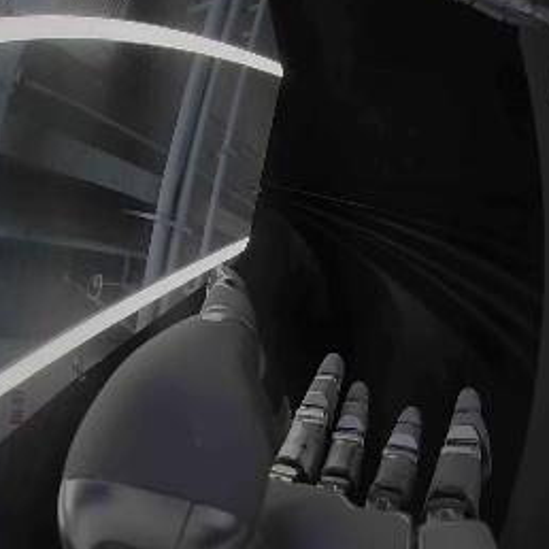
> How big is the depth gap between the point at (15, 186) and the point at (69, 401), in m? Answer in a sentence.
The camera's distance to the point at (15, 186) is greater than its distance to the point at (69, 401) by 0.64 metres.
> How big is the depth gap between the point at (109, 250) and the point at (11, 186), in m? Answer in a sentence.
The camera's distance to the point at (109, 250) is greater than its distance to the point at (11, 186) by 0.63 metres.
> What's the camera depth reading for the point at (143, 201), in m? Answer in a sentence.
In this image, the depth of the point at (143, 201) is roughly 2.16 metres.
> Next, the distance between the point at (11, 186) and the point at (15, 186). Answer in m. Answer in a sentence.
The vector from the point at (11, 186) to the point at (15, 186) has a length of 0.03 metres.
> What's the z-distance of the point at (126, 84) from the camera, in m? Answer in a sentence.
The point at (126, 84) appears at a camera distance of 1.90 metres.
